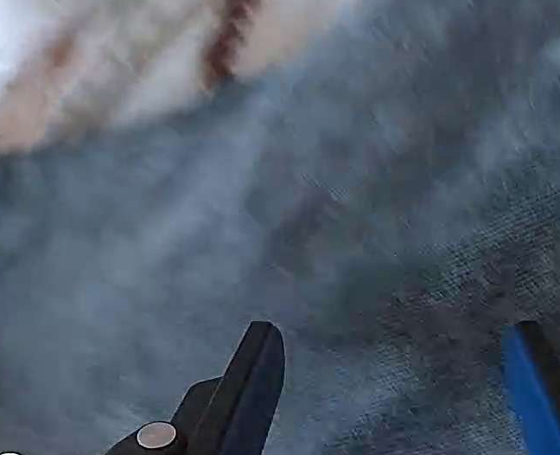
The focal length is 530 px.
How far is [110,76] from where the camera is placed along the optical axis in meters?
0.305

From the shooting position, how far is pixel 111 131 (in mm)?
249

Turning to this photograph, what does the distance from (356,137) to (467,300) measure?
2.37 inches

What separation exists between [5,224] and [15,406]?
9.8 cm

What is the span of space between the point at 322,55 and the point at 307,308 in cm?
8.8

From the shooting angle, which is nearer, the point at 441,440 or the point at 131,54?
the point at 441,440

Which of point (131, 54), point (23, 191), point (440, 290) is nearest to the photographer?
point (440, 290)

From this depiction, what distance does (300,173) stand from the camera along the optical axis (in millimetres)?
161

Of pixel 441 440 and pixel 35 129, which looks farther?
pixel 35 129

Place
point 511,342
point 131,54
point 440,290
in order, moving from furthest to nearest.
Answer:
point 131,54 → point 440,290 → point 511,342

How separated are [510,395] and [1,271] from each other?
0.793ft

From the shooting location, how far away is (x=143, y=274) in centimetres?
18.9

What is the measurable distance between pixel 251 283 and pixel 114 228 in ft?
0.285

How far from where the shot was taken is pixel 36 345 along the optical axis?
21.0cm

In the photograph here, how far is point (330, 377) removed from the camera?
0.127m

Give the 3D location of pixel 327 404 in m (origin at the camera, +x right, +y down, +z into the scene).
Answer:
(0.010, 0.043, 0.124)

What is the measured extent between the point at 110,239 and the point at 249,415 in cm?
13.8

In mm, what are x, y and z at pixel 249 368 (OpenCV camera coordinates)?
(-6, 27, 100)

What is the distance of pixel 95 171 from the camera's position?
0.241 meters

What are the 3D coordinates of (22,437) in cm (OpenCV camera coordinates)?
(-11.2, 8.7, 19.3)

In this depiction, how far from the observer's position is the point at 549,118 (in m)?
0.122

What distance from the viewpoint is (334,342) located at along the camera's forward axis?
13.2cm

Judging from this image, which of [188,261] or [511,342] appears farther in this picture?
[188,261]
